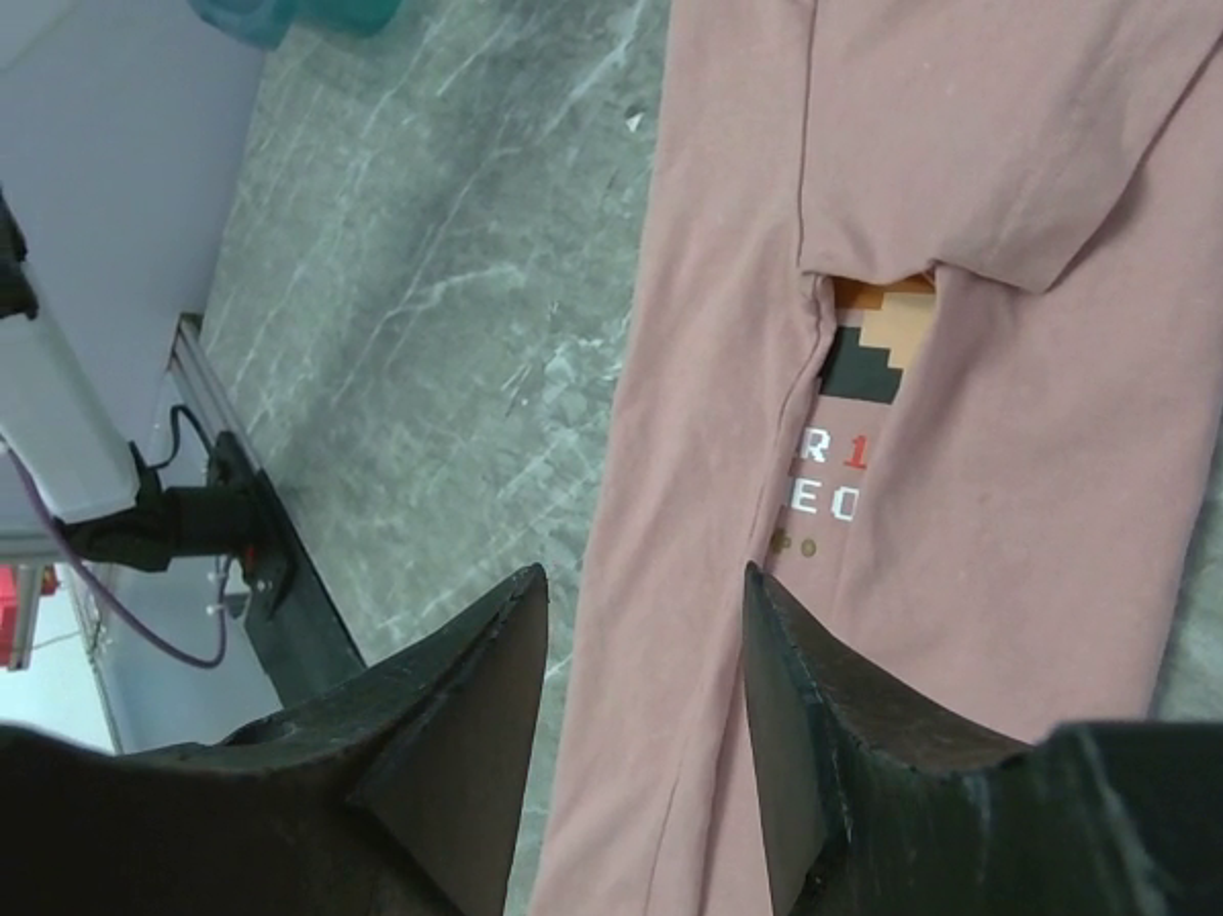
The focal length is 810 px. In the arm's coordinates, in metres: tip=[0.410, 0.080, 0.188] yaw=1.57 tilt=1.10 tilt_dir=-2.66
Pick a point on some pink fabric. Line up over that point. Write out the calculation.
Pink fabric: pixel (1060, 154)
Spot straight below the gripper: (994, 553)
Offset right in the picture ≈ 0.025 m
Offset up in the picture ≈ 0.132 m
Picture right, in the arm's axes = (cos(yaw), sin(yaw)) = (cos(1.57), sin(1.57)) = (0.001, 1.000)
Picture up, in the arm's axes = (-sin(yaw), cos(yaw)) = (-1.000, 0.001)
Move = offset right × picture right + offset up × picture up = 0.025 × (0.001, 1.000) + 0.132 × (-1.000, 0.001) = (-0.132, 0.025) m
Goal = tip + move = (0.410, 0.080) + (-0.132, 0.025) = (0.278, 0.105) m
Distance to move = √((-0.132)² + 0.025²) = 0.134 m
Lined up to begin with (within 0.02 m)? 0.134 ≥ 0.02, so no
